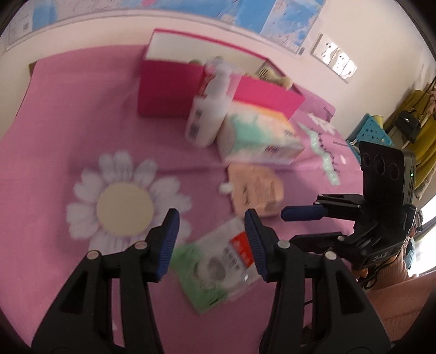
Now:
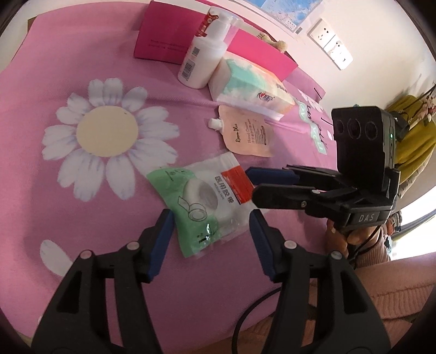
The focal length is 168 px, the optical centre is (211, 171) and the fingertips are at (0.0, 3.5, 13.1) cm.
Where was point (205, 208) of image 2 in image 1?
[214, 280]
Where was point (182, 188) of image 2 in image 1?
[193, 267]
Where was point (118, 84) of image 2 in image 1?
[127, 158]
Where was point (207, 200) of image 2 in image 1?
[216, 274]
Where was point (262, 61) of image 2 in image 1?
[267, 102]
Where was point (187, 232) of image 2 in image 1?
[201, 297]
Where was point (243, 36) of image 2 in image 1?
[246, 82]
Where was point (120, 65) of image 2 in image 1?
[126, 131]
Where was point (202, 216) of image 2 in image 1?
[212, 287]
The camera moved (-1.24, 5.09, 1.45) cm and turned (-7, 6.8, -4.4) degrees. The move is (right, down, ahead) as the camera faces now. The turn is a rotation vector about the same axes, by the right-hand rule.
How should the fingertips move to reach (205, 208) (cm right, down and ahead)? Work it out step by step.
Match in image 1: (214, 280)
Lens distortion: too large to triangulate
Depth ≈ 12.7 cm
Right of the camera = (x - centre x) * depth / focal length = (205 - 211) * 12.7 / 168 = -0.5 cm
Down from the camera = (y - centre y) * depth / focal length = (208 - 171) * 12.7 / 168 = 2.8 cm
Offset = (right, down, depth) - fingertips = (-0.5, 2.8, 12.7) - (0.0, 3.5, 13.1) = (-0.5, -0.7, -0.4) cm
Between the fingers? yes
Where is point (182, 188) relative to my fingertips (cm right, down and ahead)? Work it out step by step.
Match in image 1: (193, 267)
Lens distortion: too large to triangulate
Depth ≈ 12.8 cm
Right of the camera = (x - centre x) * depth / focal length = (182 - 211) * 12.8 / 168 = -2.2 cm
Down from the camera = (y - centre y) * depth / focal length = (188 - 171) * 12.8 / 168 = 1.3 cm
Offset = (right, down, depth) - fingertips = (-2.2, 1.3, 12.8) - (0.0, 3.5, 13.1) = (-2.2, -2.2, -0.3) cm
Between the fingers? no
